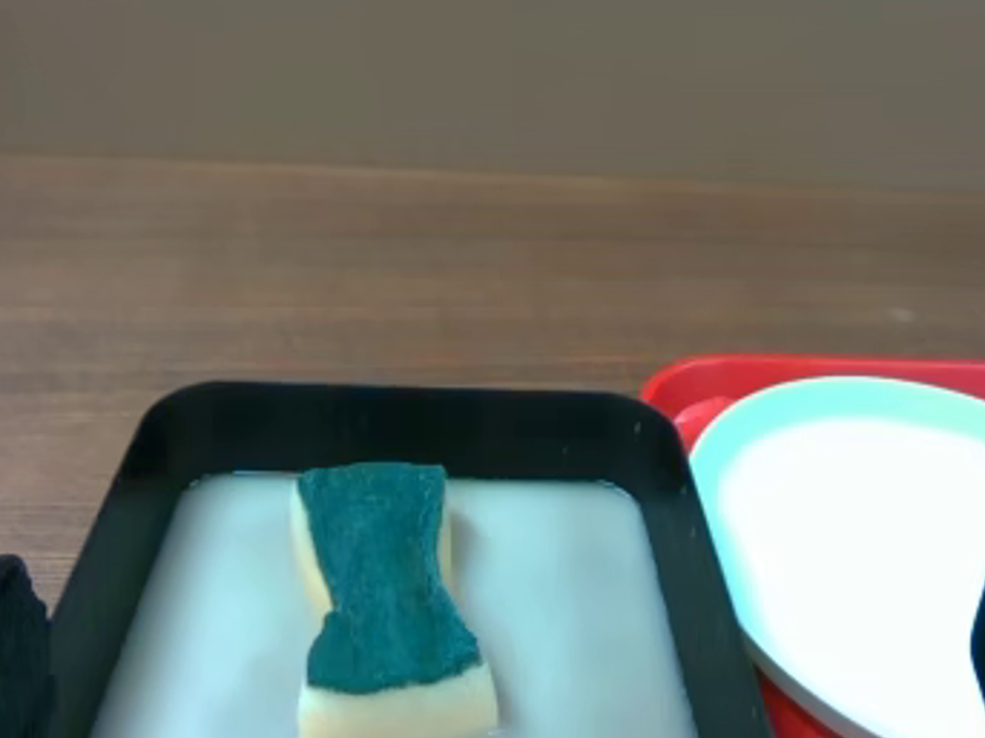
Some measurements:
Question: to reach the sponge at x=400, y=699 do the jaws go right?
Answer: No

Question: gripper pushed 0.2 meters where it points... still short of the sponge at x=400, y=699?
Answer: No

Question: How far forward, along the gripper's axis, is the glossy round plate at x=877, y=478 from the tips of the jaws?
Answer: 0.230 meters

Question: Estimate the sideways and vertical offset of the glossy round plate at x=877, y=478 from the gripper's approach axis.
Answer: Right 0.147 meters / down 0.166 meters

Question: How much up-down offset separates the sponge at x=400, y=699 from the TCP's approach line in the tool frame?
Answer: Down 0.140 meters

